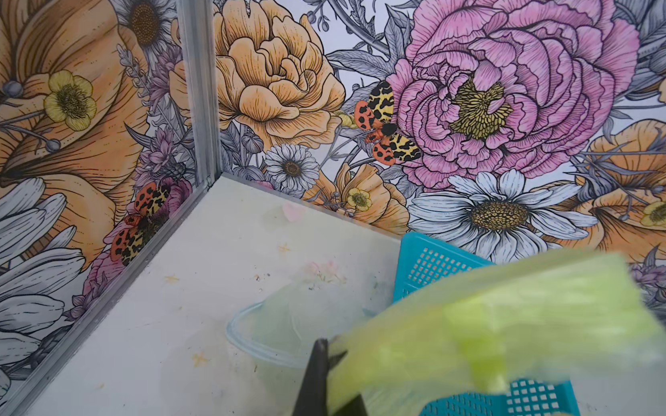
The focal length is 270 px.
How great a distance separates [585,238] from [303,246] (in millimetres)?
574

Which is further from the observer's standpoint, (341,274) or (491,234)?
(491,234)

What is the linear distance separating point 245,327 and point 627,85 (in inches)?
25.77

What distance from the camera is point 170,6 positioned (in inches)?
15.55

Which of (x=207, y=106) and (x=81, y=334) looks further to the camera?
(x=207, y=106)

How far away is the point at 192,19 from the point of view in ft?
1.397

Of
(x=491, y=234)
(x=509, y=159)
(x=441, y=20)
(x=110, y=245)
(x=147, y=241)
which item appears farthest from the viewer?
(x=491, y=234)

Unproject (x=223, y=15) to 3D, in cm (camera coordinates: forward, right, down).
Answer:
(44.0, -18.2, -30.1)

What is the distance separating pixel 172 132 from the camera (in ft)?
1.610

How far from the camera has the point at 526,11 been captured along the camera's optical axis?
35.7 cm

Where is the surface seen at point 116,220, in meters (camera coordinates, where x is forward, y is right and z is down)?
(0.427, -0.346, 0.018)

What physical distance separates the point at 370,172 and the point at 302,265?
0.753 ft

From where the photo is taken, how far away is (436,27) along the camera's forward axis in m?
0.389

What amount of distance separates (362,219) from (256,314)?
324 mm

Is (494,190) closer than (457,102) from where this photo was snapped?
No

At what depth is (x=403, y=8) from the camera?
15.12 inches

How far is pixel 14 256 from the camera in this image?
11.76 inches

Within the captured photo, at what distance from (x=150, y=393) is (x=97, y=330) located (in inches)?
4.64

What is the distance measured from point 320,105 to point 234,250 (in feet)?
0.999

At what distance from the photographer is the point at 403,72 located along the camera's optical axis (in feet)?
1.435

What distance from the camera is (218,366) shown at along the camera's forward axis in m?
0.388

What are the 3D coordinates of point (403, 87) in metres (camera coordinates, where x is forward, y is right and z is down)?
(0.450, 0.119, -0.191)

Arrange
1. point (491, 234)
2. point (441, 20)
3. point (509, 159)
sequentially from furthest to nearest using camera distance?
point (491, 234), point (509, 159), point (441, 20)
